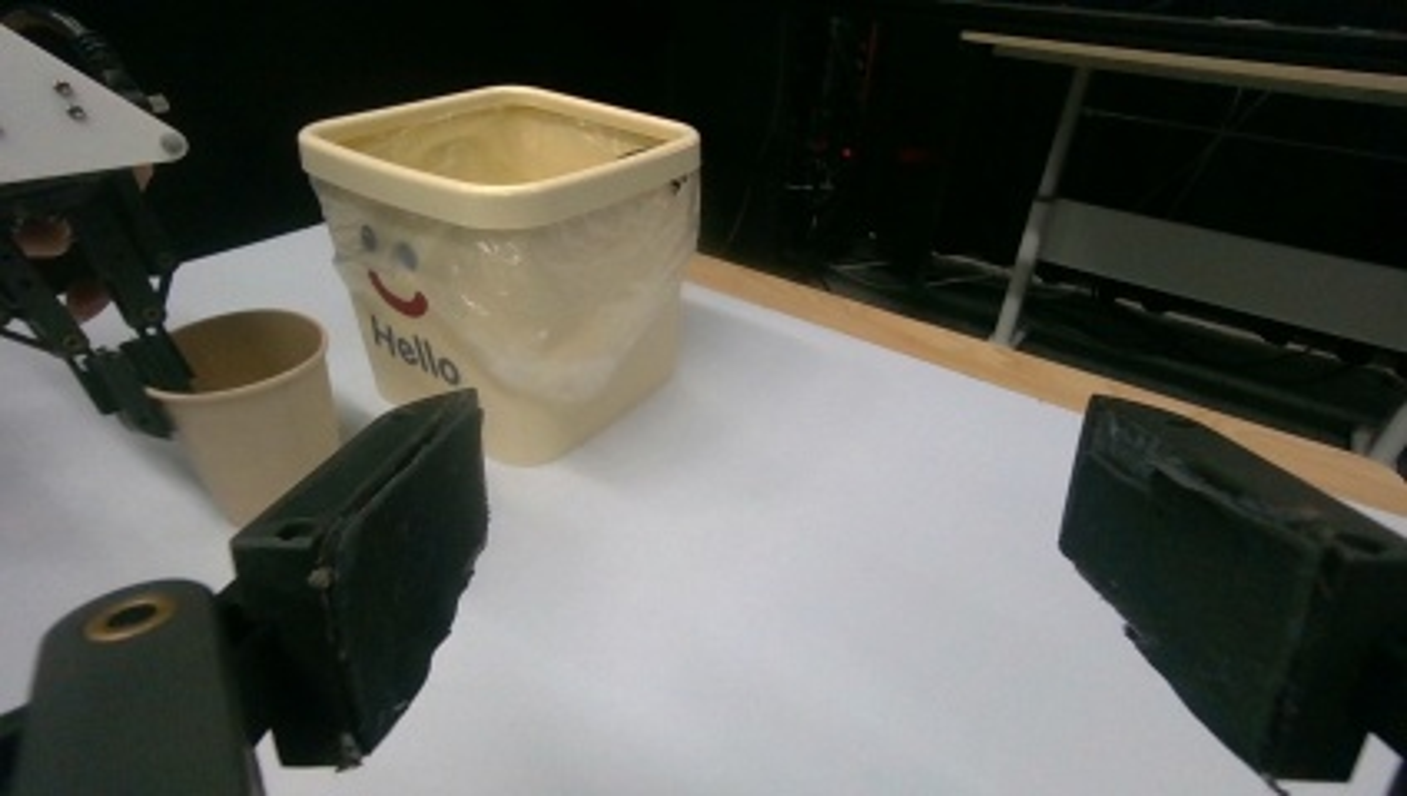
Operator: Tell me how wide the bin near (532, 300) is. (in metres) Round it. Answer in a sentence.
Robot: Width-wise, the bin near (532, 300) comes in at 0.18 metres.
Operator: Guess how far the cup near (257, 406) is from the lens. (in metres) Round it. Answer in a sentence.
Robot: The cup near (257, 406) sits 0.29 metres from the camera.
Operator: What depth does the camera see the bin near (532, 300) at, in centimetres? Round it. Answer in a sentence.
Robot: From the viewpoint of this photo, the bin near (532, 300) is 32 centimetres away.
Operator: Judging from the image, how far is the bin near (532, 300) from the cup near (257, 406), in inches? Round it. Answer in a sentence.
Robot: The 3D distance between the bin near (532, 300) and the cup near (257, 406) comes to 5 inches.
